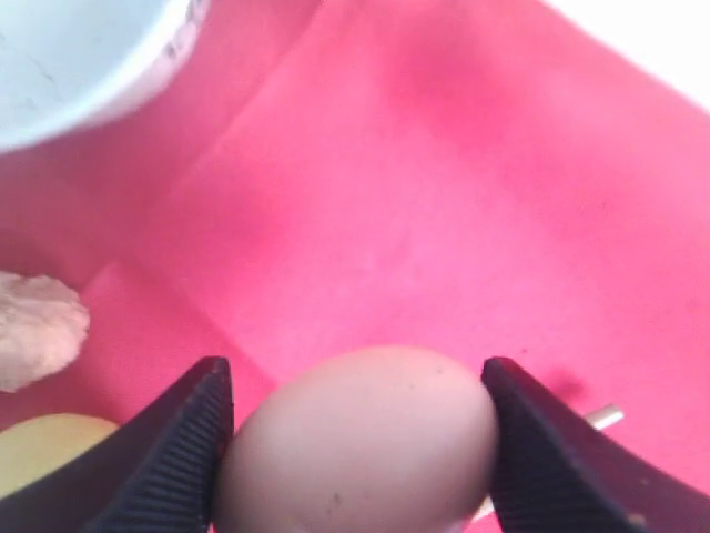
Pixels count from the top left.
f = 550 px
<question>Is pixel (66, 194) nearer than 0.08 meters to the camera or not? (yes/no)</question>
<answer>no</answer>
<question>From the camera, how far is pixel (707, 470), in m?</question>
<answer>approx. 0.160 meters</answer>
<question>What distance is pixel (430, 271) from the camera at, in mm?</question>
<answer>approx. 171 millimeters</answer>
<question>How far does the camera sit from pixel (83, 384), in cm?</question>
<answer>approx. 18.1 centimeters</answer>
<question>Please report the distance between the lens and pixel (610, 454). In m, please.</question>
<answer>approx. 0.080 meters</answer>
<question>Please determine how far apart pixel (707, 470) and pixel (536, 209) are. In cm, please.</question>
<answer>approx. 9.0 centimeters</answer>
